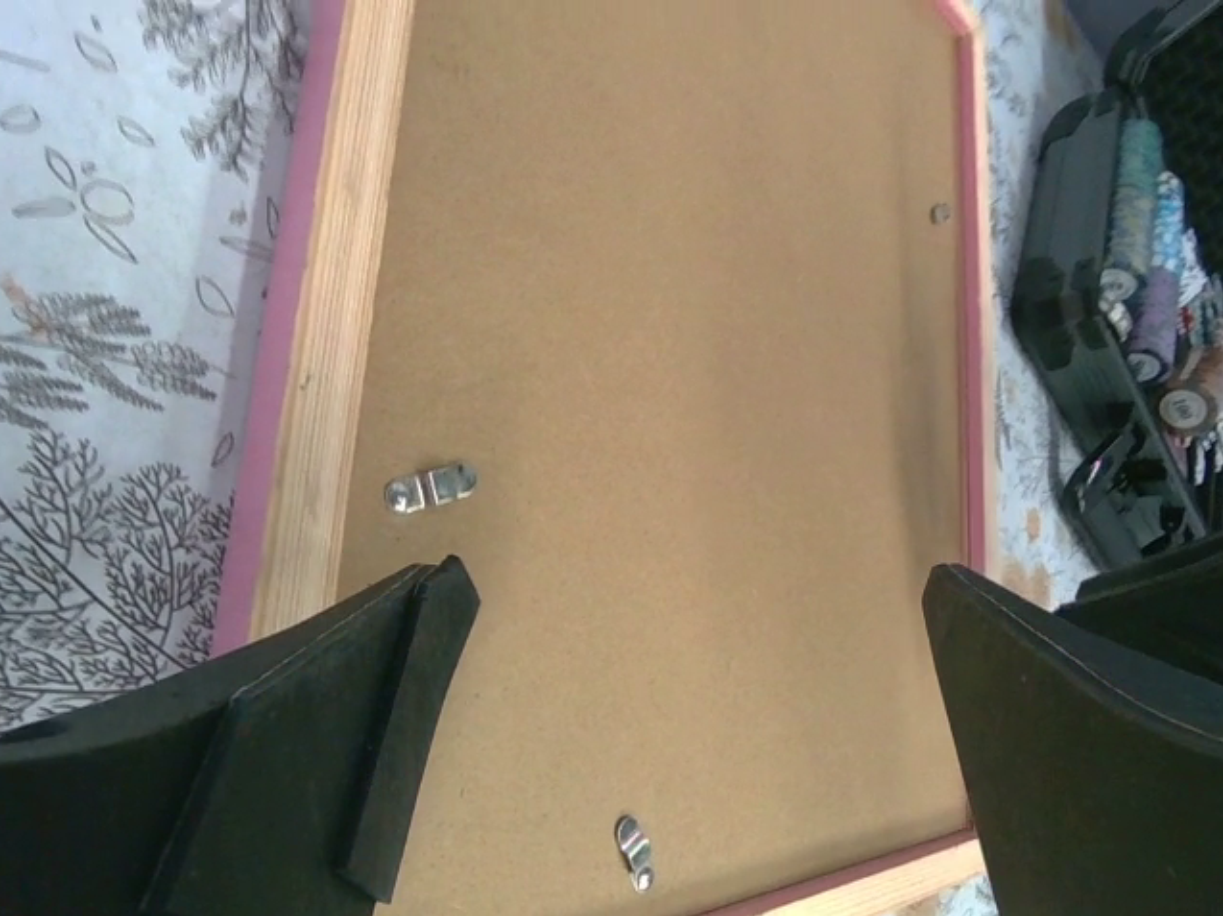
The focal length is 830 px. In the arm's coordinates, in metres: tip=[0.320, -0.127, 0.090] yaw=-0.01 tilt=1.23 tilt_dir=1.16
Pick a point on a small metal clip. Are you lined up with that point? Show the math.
Small metal clip: pixel (423, 490)
Where the gripper would land, going straight down: (453, 584)
Offset right in the image ≈ -0.013 m
Offset up in the image ≈ 0.021 m
Image right, in the arm's axes = (cos(yaw), sin(yaw)) = (cos(-0.01), sin(-0.01)) = (1.000, -0.010)
Image up, in the arm's axes = (-sin(yaw), cos(yaw)) = (0.010, 1.000)
Move = offset right · image right + offset up · image up = -0.013 · (1.000, -0.010) + 0.021 · (0.010, 1.000) = (-0.013, 0.021) m
Target = tip + move = (0.320, -0.127) + (-0.013, 0.021) = (0.307, -0.106) m
Length of the move = √((-0.013)² + 0.021²) = 0.025 m
Lined up (within 0.02 m)? 0.025 ≥ 0.02, so no
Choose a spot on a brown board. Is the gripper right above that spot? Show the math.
Brown board: pixel (665, 331)
Where the gripper would land, going straight down: (453, 584)
Offset right in the image ≈ 0.064 m
Offset up in the image ≈ 0.080 m
Image right, in the arm's axes = (cos(yaw), sin(yaw)) = (cos(-0.01), sin(-0.01)) = (1.000, -0.010)
Image up, in the arm's axes = (-sin(yaw), cos(yaw)) = (0.010, 1.000)
Move = offset right · image right + offset up · image up = 0.064 · (1.000, -0.010) + 0.080 · (0.010, 1.000) = (0.065, 0.079) m
Target = tip + move = (0.320, -0.127) + (0.065, 0.079) = (0.385, -0.048) m
Length of the move = √(0.065² + 0.079²) = 0.102 m
Lined up (within 0.02 m)? 0.102 ≥ 0.02, so no
